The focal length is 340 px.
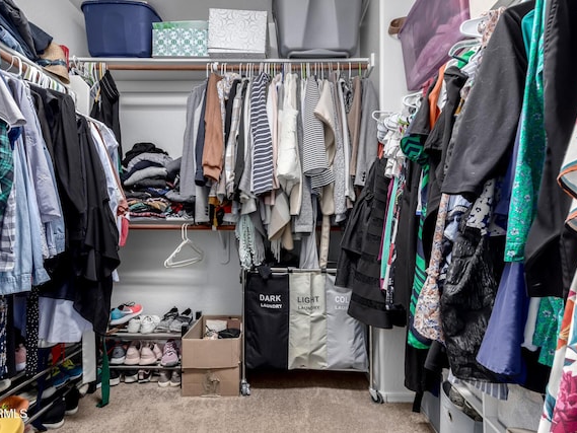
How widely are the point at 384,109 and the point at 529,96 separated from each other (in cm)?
128

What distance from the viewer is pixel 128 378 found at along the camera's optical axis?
205 cm

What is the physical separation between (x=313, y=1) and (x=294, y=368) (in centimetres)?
210

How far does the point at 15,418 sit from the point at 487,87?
1170 mm

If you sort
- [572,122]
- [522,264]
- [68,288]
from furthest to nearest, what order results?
1. [68,288]
2. [522,264]
3. [572,122]

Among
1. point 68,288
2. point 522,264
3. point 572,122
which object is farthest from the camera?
point 68,288

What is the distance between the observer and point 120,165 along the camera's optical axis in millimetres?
2016

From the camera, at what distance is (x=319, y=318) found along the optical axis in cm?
199

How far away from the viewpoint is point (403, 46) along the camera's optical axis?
1.77 metres

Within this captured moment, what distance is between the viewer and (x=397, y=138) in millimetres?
1495

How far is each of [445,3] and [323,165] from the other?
85cm

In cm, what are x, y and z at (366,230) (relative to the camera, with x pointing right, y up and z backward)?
(37, -7, -165)

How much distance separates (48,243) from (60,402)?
35.2 inches

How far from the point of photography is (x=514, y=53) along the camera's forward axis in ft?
2.37

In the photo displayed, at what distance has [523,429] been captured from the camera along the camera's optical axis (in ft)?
2.91

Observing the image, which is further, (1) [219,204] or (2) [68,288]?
(1) [219,204]

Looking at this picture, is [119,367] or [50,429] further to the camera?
[119,367]

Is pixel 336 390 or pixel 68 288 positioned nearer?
pixel 68 288

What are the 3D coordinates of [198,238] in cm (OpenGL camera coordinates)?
(-64, -16, -242)

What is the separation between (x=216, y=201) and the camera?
193 centimetres

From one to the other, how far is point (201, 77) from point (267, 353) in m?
1.84

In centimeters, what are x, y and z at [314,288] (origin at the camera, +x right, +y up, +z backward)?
(15, -42, -199)

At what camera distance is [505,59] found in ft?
2.37
